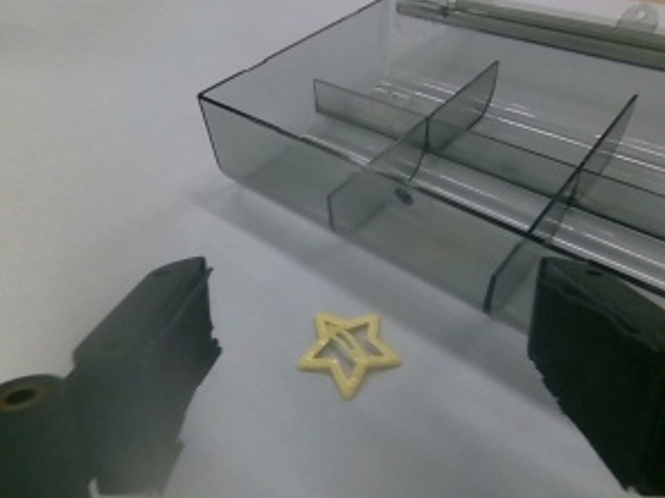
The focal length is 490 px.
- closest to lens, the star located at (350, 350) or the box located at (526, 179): star
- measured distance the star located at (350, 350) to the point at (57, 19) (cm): 37.8
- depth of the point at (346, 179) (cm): 14.8
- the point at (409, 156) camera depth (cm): 19.1
